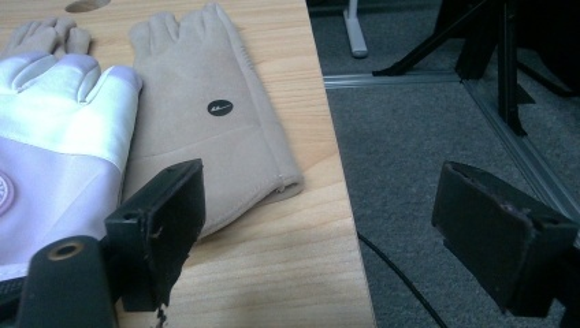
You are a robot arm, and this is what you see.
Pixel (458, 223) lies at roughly 8.2 cm from the camera.
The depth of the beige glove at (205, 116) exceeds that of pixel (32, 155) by 4.4 cm.
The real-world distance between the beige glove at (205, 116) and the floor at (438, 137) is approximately 101.3 cm.
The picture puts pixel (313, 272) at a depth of 11.8 cm.
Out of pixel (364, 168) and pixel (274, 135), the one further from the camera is pixel (364, 168).
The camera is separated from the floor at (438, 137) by 101.5 cm.
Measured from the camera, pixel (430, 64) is 131.6 cm away.
